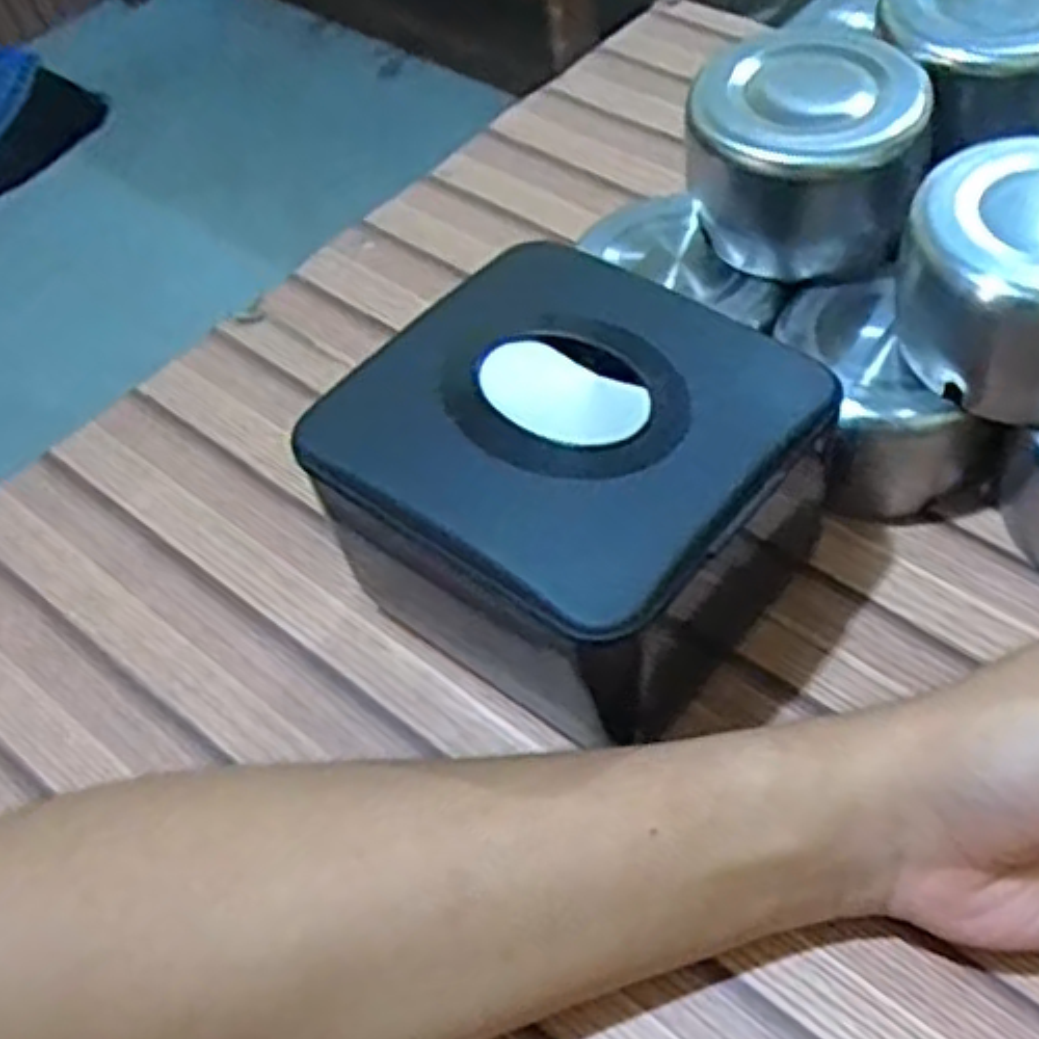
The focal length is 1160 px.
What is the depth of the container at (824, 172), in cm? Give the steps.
Endpoints: (808, 25), (808, 284)
Real size: about 9.0 cm
Size in the image = 284 - 25 = 259 px
Distance from the camera = focal length * real size / size in the image = 1160 * 9.0 / 259 = 40.3 cm
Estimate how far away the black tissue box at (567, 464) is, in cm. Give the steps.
Endpoints: (389, 338), (771, 603)
Real size: about 14.6 cm
Size in the image = sqrt((771 - 389)^2 + (603 - 338)^2) = 465 px
Distance from the camera = focal length * real size / size in the image = 1160 * 14.6 / 465 = 36.4 cm
